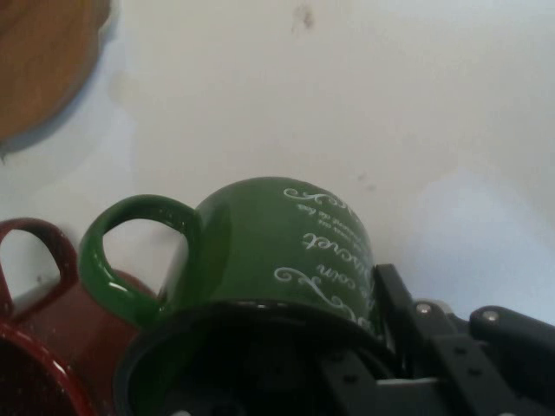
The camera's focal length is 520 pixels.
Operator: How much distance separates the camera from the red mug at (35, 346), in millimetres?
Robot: 206
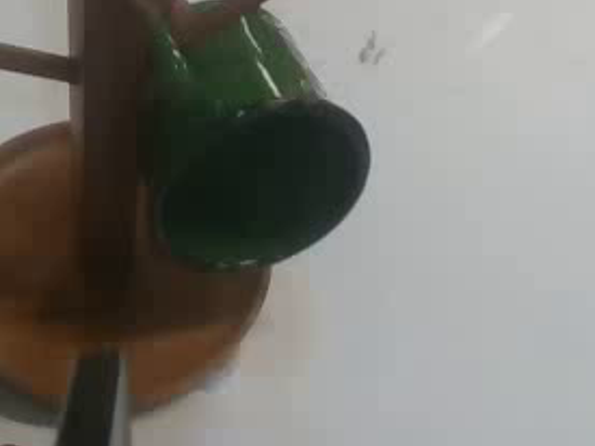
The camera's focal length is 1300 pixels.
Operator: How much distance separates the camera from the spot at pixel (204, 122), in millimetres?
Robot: 476
